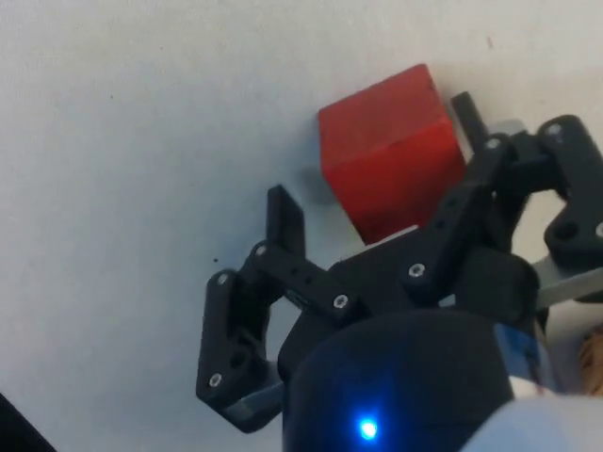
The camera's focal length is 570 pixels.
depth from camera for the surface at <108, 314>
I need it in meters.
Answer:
Around 0.332 meters.
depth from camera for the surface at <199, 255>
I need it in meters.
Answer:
Around 0.304 meters.
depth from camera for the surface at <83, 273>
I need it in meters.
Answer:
Around 0.312 meters.
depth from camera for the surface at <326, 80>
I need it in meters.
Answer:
Around 0.243 meters.
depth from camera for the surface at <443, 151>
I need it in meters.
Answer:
Around 0.195 meters.
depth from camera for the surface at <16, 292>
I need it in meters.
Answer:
Around 0.321 meters.
